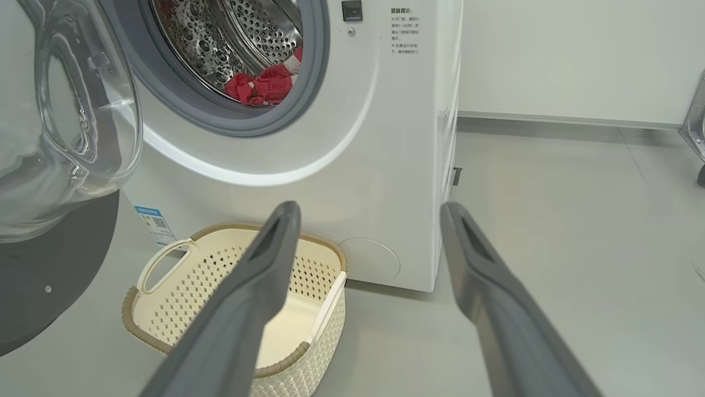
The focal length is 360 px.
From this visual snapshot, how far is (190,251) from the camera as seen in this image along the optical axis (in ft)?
1.933

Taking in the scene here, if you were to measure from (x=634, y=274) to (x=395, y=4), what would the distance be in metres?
0.647

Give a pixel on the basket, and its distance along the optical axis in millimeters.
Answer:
(297,373), 437 millimeters

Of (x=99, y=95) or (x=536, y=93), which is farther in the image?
(x=536, y=93)

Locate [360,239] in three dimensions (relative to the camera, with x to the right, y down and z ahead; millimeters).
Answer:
(13, 64, 579)

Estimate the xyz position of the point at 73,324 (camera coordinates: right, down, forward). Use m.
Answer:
(-0.523, 0.236, 0.656)

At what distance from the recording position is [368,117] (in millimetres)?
443

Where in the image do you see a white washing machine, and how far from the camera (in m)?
(401,173), 0.482 m

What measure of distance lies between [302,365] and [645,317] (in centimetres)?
56.1

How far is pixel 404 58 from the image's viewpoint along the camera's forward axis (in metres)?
0.390

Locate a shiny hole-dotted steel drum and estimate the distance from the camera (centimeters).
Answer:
(239, 6), 82.8 centimeters

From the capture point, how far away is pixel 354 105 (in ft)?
1.496

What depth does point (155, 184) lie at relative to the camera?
0.635 metres

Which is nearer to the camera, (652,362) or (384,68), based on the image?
(384,68)

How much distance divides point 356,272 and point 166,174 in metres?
0.366

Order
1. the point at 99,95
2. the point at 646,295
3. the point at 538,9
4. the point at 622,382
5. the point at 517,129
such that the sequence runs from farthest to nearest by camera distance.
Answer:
the point at 517,129, the point at 538,9, the point at 646,295, the point at 622,382, the point at 99,95

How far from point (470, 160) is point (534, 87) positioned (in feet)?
0.820

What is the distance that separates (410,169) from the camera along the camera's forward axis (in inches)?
18.68

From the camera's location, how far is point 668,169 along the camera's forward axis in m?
0.887

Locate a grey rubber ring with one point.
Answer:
(317, 55)

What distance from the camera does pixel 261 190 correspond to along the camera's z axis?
0.571 m
